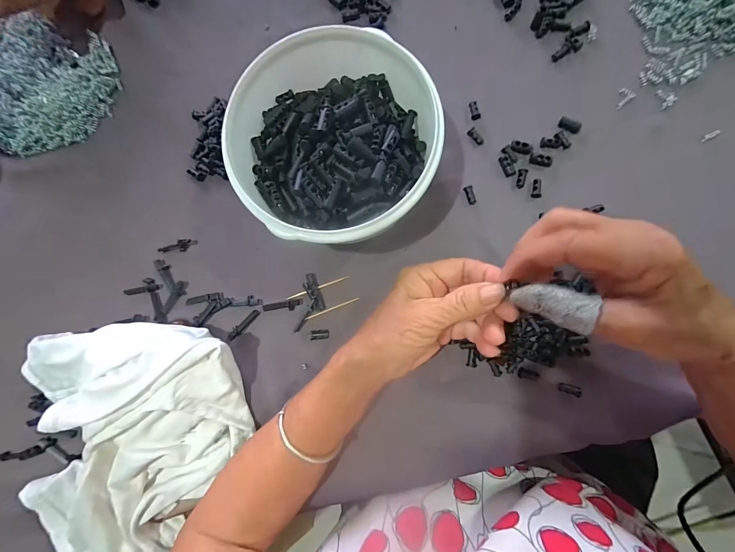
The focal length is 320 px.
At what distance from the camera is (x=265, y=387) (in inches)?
11.72

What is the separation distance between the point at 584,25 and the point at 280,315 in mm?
388

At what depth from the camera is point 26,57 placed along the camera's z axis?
12.88 inches

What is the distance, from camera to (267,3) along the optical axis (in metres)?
0.33

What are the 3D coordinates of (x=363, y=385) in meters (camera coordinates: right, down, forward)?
(-0.003, 0.082, 0.236)

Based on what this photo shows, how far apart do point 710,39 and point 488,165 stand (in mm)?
220

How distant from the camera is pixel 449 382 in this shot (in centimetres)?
27.8

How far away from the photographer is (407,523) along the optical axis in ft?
0.76

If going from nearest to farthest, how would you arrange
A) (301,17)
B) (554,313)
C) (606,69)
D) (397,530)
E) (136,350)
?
1. (554,313)
2. (397,530)
3. (136,350)
4. (606,69)
5. (301,17)

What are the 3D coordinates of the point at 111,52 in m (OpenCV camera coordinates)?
(-0.267, -0.233, 0.330)

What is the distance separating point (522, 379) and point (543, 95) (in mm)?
259

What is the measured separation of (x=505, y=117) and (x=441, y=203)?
0.10 metres

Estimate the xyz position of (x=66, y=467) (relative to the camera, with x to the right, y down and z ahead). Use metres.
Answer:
(-0.278, 0.177, 0.293)

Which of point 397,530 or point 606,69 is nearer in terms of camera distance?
point 397,530

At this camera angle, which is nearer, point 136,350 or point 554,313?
point 554,313

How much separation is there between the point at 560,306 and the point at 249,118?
0.877 feet

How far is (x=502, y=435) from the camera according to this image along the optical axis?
26.9 cm

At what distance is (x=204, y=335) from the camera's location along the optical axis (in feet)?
0.94

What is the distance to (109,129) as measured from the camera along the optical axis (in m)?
0.33

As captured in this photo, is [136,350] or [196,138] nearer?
[136,350]

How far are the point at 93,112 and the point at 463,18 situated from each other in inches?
15.09

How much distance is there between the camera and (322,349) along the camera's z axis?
294 millimetres

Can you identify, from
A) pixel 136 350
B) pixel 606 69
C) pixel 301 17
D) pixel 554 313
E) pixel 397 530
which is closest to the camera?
pixel 554 313
